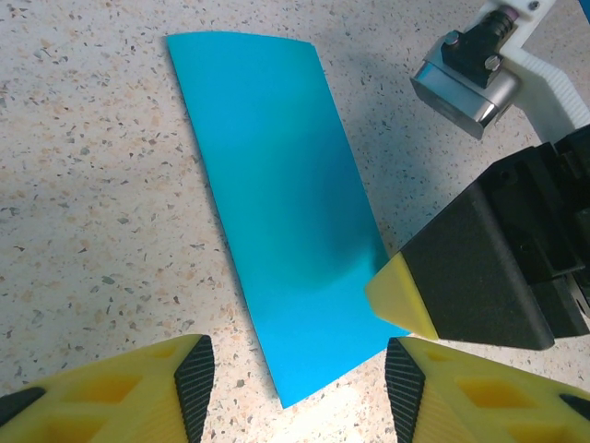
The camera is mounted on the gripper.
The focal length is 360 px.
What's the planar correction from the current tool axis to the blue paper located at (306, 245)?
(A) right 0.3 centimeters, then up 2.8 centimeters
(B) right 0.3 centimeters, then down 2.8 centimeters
B
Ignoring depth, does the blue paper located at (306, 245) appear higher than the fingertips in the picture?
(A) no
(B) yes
B
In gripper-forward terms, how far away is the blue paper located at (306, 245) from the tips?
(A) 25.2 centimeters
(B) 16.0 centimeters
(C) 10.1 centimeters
C
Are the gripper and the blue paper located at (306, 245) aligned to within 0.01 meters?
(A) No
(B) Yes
A
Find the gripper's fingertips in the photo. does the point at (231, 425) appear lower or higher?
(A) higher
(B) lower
B
